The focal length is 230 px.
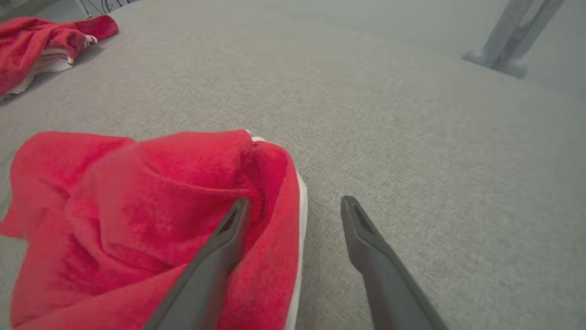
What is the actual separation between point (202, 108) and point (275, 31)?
0.154 metres

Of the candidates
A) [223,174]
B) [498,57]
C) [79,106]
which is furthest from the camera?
[498,57]

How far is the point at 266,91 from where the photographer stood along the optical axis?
0.696 ft

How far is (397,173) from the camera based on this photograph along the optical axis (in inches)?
6.09

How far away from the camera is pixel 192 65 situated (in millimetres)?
251

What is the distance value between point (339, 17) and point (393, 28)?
12.8 cm

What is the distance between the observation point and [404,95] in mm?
196

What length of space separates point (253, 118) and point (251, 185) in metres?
0.102

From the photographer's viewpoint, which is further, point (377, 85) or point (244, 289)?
point (377, 85)

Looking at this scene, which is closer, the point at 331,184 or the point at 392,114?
the point at 331,184

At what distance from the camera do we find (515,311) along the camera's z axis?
0.109m

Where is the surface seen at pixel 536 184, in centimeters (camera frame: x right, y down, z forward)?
(16.3, 0.0, 14.3)

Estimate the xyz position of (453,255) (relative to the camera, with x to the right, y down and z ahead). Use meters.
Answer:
(0.091, 0.041, 0.125)

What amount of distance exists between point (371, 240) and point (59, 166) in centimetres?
24.3

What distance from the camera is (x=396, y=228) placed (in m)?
0.136

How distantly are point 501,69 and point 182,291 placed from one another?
635 mm

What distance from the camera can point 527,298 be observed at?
11.2 cm

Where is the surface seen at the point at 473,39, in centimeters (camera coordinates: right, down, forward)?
(34.8, -27.8, 41.4)

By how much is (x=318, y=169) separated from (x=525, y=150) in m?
0.153

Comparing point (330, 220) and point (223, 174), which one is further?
point (330, 220)

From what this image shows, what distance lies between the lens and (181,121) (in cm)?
20.3

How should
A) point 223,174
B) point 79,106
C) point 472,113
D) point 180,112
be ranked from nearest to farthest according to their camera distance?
1. point 223,174
2. point 472,113
3. point 180,112
4. point 79,106

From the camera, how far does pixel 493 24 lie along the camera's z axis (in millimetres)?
380
